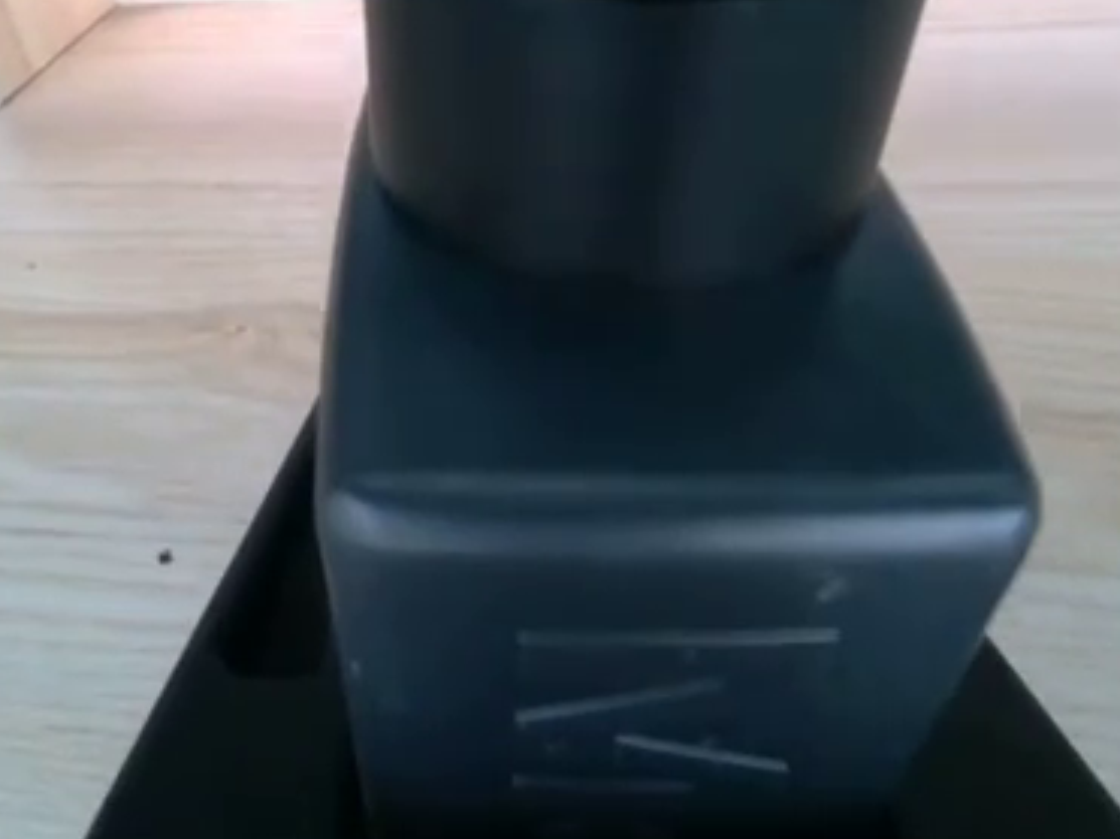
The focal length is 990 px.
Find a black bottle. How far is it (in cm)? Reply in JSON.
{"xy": [680, 496], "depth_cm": 5.3}
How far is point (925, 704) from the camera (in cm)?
6.2
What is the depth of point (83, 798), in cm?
14.7
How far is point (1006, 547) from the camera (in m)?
0.05
